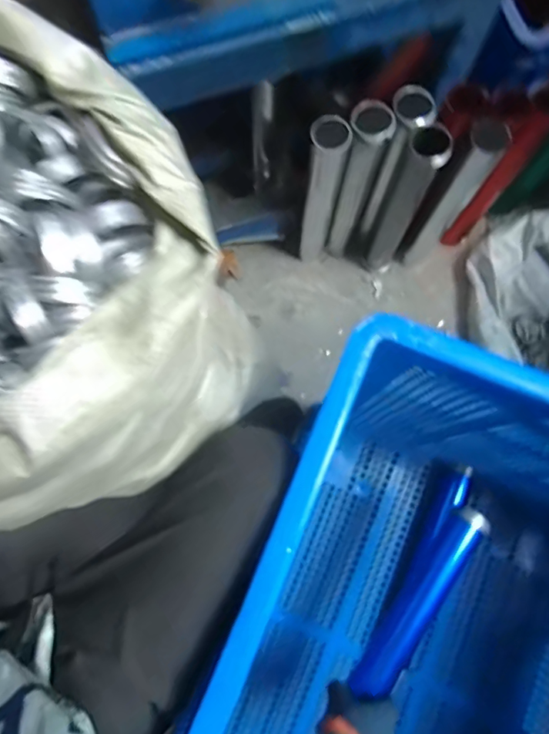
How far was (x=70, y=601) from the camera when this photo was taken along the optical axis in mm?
457

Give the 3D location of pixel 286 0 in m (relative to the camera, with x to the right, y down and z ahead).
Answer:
(0.012, -0.382, 0.506)

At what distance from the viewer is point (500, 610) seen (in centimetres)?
83.5

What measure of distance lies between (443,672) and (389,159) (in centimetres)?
84.2

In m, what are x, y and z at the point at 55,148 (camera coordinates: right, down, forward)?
(-0.147, -0.146, 0.318)

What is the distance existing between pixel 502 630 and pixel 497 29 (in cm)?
90.2

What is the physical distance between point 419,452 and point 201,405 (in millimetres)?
554

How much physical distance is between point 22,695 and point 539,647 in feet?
2.620

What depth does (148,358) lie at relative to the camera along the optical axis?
0.967 feet

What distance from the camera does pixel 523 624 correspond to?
32.06 inches

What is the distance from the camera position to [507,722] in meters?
0.775

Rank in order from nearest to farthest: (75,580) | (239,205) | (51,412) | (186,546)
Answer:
(51,412)
(186,546)
(75,580)
(239,205)

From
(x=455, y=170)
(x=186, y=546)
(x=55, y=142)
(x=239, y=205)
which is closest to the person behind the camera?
(x=55, y=142)

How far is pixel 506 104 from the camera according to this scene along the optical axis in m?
0.674

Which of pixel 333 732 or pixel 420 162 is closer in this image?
pixel 333 732

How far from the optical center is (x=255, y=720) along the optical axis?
2.610 ft

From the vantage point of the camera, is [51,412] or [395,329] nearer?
[51,412]

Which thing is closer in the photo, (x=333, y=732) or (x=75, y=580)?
(x=75, y=580)

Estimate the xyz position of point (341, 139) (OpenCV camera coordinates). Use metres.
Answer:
(0.088, -0.301, 0.642)

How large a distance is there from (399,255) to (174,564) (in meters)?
0.749

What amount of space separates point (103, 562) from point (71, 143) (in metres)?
0.368

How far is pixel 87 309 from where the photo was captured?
0.299m

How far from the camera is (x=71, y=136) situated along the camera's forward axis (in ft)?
1.087
